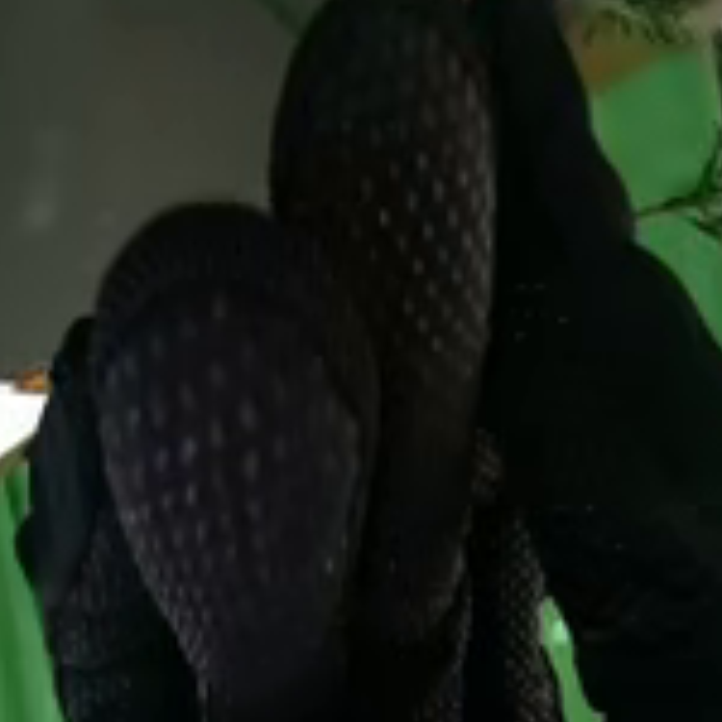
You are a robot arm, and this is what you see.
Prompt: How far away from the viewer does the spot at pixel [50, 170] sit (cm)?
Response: 17

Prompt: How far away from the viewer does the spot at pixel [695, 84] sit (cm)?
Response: 121

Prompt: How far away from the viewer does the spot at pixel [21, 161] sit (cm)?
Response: 16

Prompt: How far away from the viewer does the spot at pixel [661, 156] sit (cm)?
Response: 119

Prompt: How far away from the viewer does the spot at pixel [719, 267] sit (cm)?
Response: 117

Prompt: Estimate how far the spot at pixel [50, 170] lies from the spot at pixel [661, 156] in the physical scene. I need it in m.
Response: 1.26

